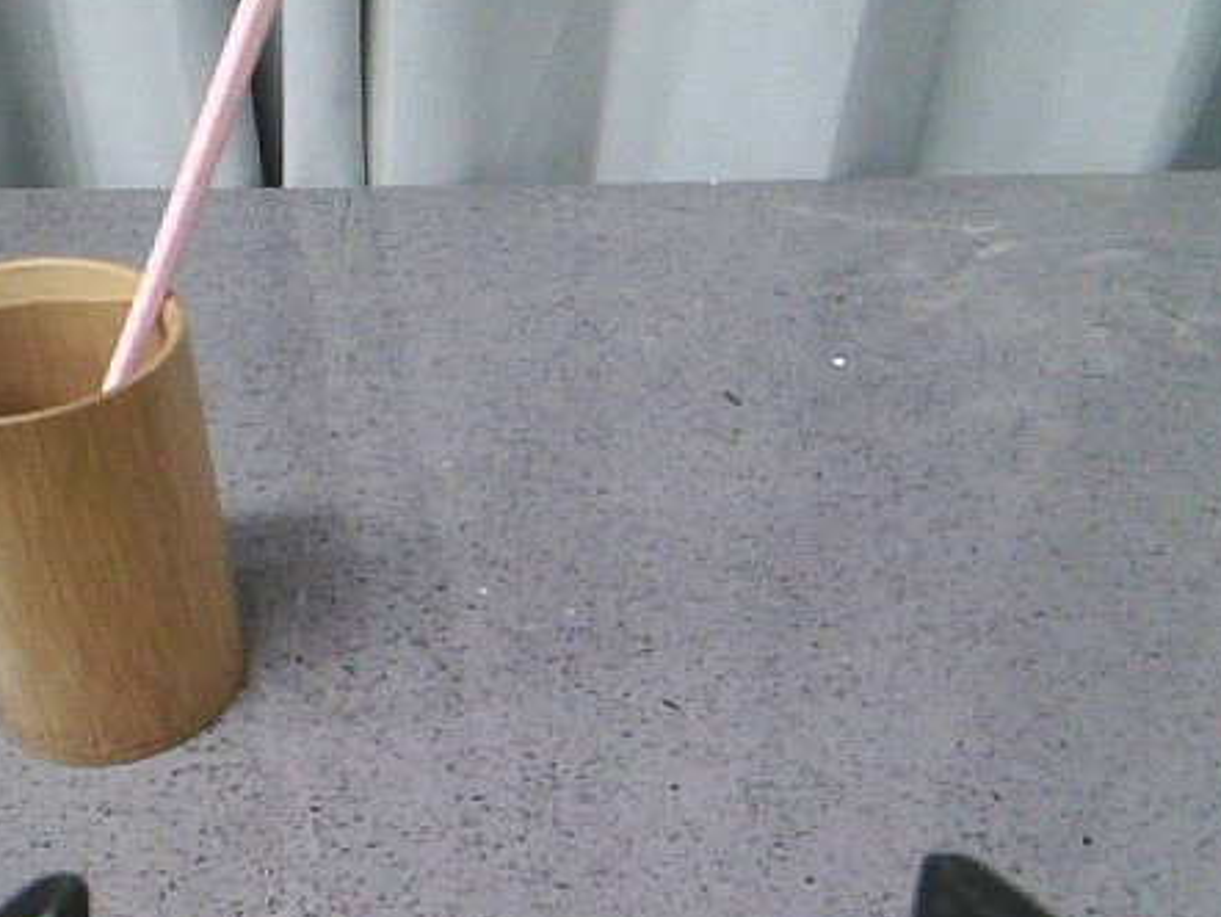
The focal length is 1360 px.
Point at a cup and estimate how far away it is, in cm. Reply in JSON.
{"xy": [62, 504], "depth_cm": 34.0}
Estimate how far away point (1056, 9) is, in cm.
67.1
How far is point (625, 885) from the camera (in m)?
0.381
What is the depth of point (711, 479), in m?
0.516
